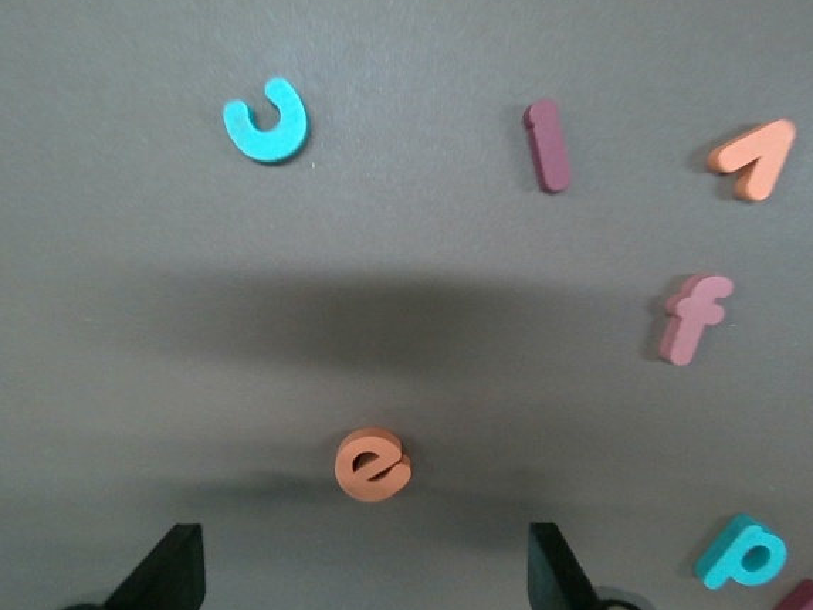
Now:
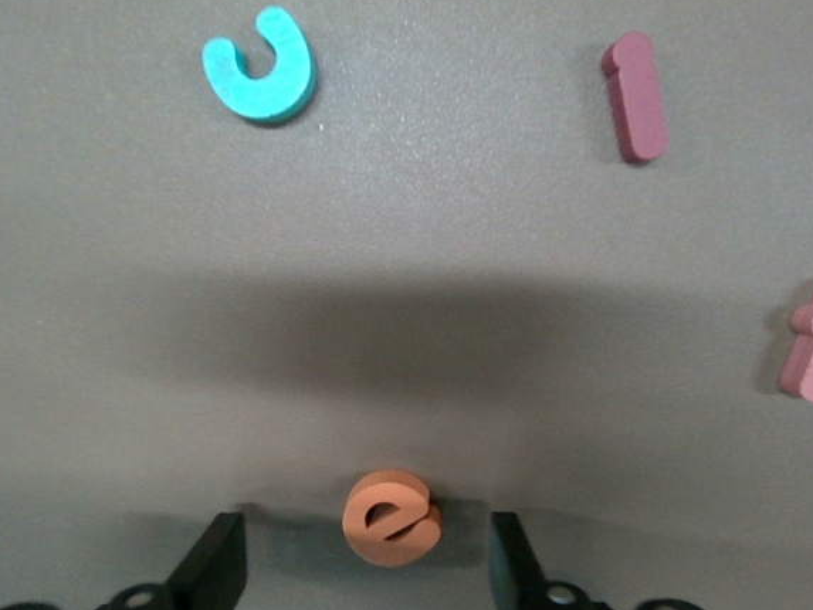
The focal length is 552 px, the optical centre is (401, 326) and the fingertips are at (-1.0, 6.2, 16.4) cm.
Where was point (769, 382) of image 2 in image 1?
[651, 352]
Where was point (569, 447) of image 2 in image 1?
[508, 407]
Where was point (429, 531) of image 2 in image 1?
[402, 472]
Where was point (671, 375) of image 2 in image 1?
[581, 349]
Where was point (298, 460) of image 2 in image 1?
[296, 422]
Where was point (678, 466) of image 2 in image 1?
[588, 418]
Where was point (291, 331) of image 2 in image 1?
[290, 321]
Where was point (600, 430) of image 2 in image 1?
[531, 393]
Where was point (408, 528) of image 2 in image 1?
[386, 471]
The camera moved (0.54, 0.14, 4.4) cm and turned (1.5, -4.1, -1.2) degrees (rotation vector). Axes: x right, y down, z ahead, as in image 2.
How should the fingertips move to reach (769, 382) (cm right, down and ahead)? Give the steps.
Same point in image 1: (651, 352)
Lens distortion: small
Corrected for the turn = (651, 352) rotated by (-1.5, 4.1, 1.2) degrees = (700, 374)
Disparity in x = 700 − 769 = -69 px
Pixels from centre = 700 − 401 = 299 px
Depth = (focal length × move right − pixels from centre × move ahead) ÷ disparity = (552 × 0.54 − 299 × 4.4) ÷ (-69) = (298.08 − 1315.6) ÷ (-69) = -1017.52 ÷ (-69) = 14.7 cm
Right of the camera = (x − centre x) × depth ÷ focal length = (769 − 401) × 14.7 ÷ 552 = 9.8 cm
Down from the camera = (y − centre y) × depth ÷ focal length = (382 − 326) × 14.7 ÷ 552 = 1.5 cm
From the fingertips = (right, down, depth) − fingertips = (9.8, 1.5, 14.7) − (-1.0, 6.2, 16.4) = (10.8, -4.7, -1.7) cm
Would closing now pinch that exact spot? no
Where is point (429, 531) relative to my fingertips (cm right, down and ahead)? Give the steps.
Same point in image 1: (402, 472)
Lens distortion: small
Corrected for the turn = (402, 472) rotated by (-1.5, 4.1, 1.2) degrees = (438, 488)
Disparity in y = 488 − 531 = -43 px
Pixels from centre = 488 − 326 = 162 px
Depth = (focal length × move down − pixels from centre × move ahead) ÷ disparity = (552 × 0.14 − 162 × 4.4) ÷ (-43) = (77.28 − 712.8) ÷ (-43) = -635.52 ÷ (-43) = 14.8 cm
Right of the camera = (x − centre x) × depth ÷ focal length = (429 − 401) × 14.8 ÷ 552 = 0.8 cm
Down from the camera = (y − centre y) × depth ÷ focal length = (531 − 326) × 14.8 ÷ 552 = 5.5 cm
From the fingertips = (right, down, depth) − fingertips = (0.8, 5.5, 14.8) − (-1.0, 6.2, 16.4) = (1.8, -0.7, -1.6) cm
Would closing now pinch that exact spot? yes
